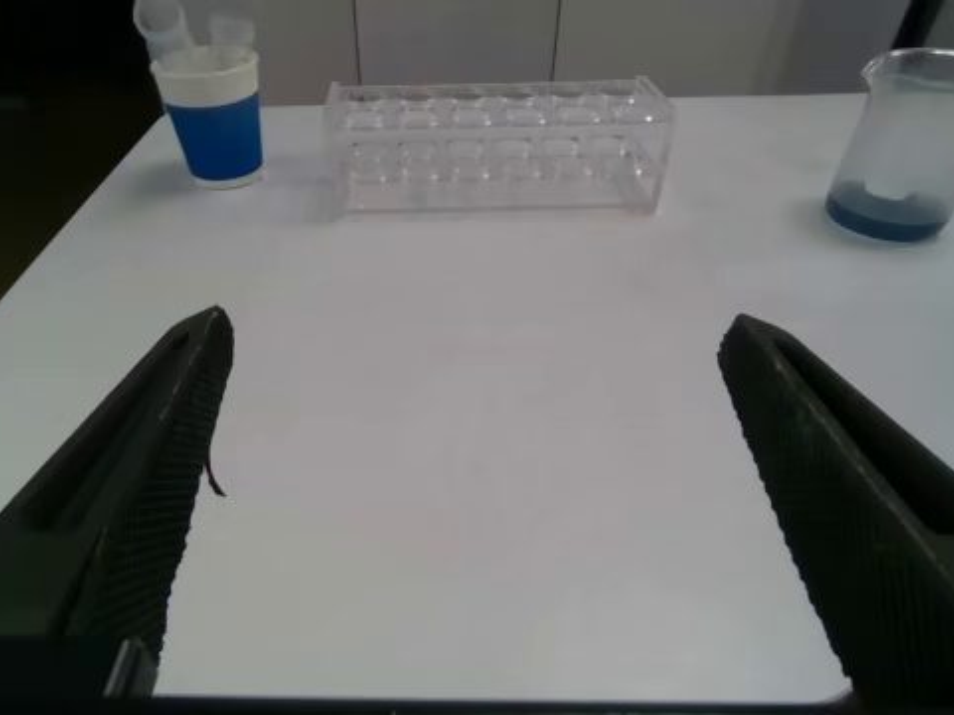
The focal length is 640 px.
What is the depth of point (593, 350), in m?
0.349
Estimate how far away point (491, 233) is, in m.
0.448
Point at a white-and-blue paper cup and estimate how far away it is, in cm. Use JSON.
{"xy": [209, 98], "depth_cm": 46.1}
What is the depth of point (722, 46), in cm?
109.5
